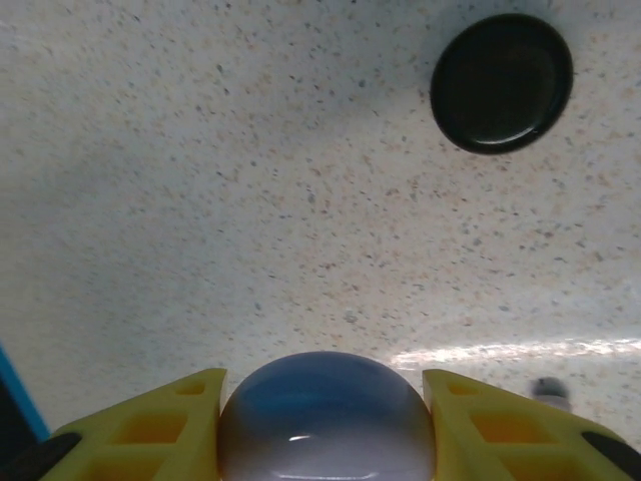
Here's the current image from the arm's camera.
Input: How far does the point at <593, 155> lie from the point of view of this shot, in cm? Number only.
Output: 15
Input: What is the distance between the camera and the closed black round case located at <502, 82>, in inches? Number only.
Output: 5
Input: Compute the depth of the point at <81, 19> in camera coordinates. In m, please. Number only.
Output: 0.24
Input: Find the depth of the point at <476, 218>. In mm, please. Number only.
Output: 177
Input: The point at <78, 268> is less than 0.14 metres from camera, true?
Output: No.
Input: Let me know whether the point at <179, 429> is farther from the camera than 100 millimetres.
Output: No.
